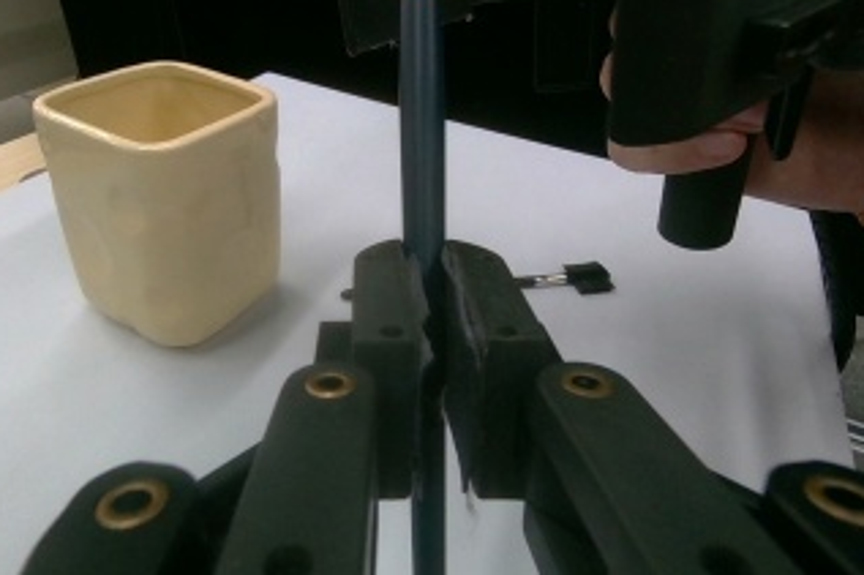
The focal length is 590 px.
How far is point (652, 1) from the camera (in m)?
0.10
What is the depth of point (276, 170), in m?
0.28
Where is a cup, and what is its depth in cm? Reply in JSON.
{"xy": [148, 205], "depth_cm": 23.4}
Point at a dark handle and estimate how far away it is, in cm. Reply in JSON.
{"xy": [701, 192], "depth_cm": 18.7}
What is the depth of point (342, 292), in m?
0.33
